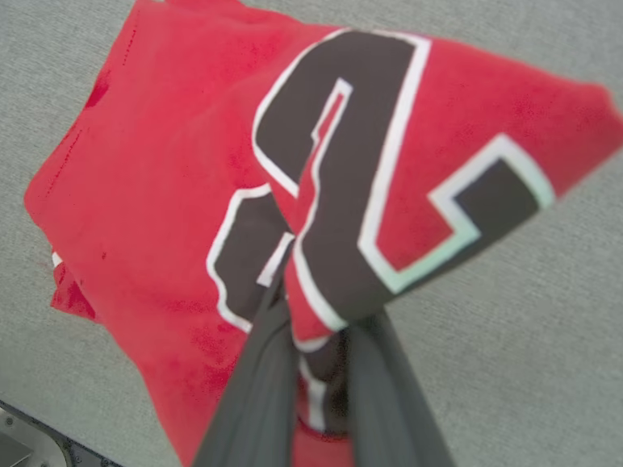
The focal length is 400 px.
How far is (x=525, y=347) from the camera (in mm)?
212

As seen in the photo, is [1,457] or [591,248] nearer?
[591,248]

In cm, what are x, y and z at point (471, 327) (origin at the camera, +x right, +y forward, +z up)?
(8.7, 21.3, -5.1)

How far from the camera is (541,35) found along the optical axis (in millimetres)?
223

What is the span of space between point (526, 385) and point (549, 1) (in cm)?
22.3

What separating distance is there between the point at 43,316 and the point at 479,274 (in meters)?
0.25

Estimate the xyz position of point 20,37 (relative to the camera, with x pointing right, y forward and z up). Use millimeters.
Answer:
(-173, 226, 116)

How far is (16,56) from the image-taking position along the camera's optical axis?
0.23m

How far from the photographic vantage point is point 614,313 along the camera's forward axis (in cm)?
21.3

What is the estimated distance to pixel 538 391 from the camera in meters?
0.21

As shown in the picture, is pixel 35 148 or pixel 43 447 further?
pixel 43 447

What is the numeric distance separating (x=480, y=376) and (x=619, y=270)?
98 millimetres

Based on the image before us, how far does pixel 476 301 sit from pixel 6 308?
26.9cm

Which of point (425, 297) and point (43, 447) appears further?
point (43, 447)

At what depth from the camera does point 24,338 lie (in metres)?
0.23

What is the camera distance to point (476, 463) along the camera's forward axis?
21.2cm

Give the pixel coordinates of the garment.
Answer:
(165, 180)

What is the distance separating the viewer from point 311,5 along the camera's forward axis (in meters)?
0.22
